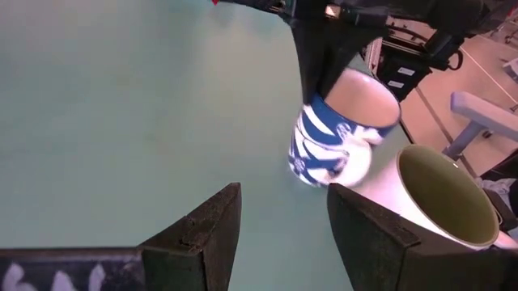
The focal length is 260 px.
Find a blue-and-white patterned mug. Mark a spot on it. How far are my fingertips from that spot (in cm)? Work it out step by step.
Where the fingertips would meet: pixel (285, 194), depth ≈ 11.0 cm
Blue-and-white patterned mug: pixel (346, 124), depth ≈ 20.1 cm
Ahead = object depth - fingertip depth = 20.1 - 11.0 = 9.1 cm
Right of the fingertips ≈ 5.5 cm
Down from the fingertips ≈ -3.8 cm
Distance = sqrt(ahead^2 + right^2 + down^2) = sqrt(9.1^2 + 5.5^2 + (-3.8)^2) = 11.3 cm
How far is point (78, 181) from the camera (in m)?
0.216
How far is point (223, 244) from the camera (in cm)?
7.8
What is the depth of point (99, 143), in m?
0.243
